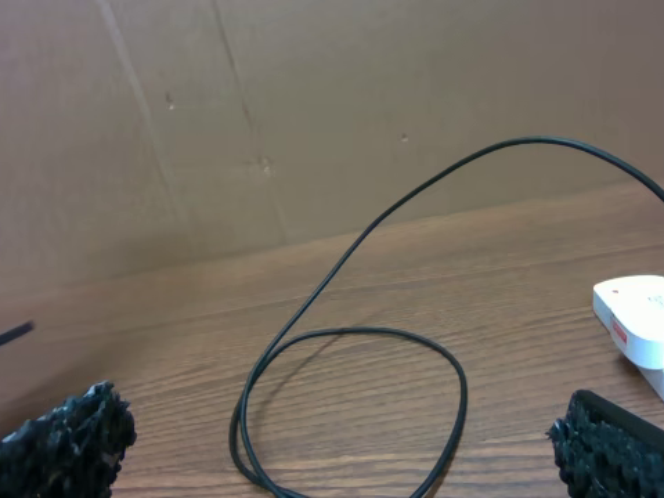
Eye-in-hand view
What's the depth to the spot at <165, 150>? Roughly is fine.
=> Somewhere near 63cm.
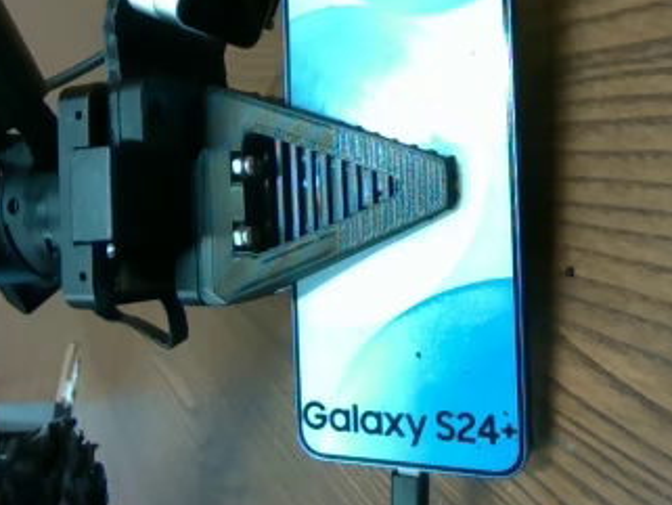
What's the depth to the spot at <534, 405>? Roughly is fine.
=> Somewhere near 20cm.
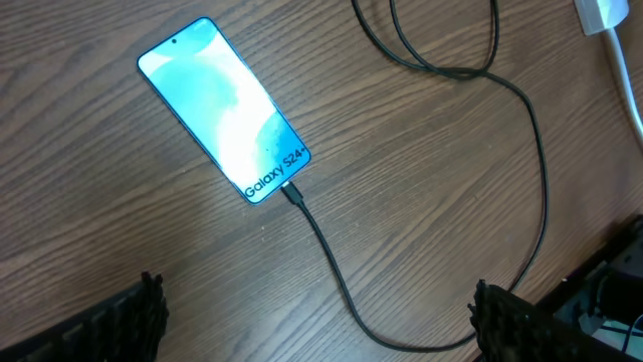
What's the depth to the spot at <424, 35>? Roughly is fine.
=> Somewhere near 36cm.
